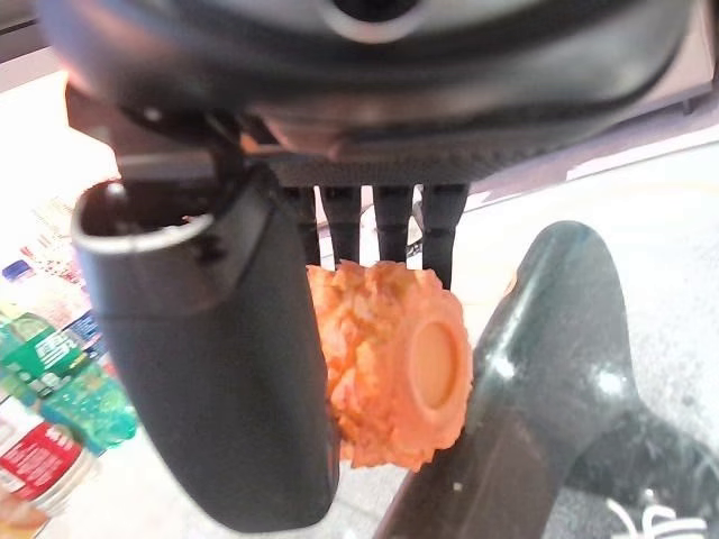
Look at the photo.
Can you tell if the spot at x=360, y=297 is closer to the camera than the spot at x=260, y=134?

nope

Depth estimate for the spot at x=688, y=494, please. Answer in cm. Just the number.

10.2

Compare the depth of the spot at x=534, y=414 and the spot at x=261, y=417. Which is farther?

spot at x=534, y=414

How far away from the viewer does the spot at x=154, y=136 sit, in cm? Just the number.

4.8

Does the gap between the lens and the spot at x=246, y=143 exceed 7 cm?

nope

Can you estimate how far the spot at x=688, y=494 is from the spot at x=534, y=414, in cm? Just the number.

4.7

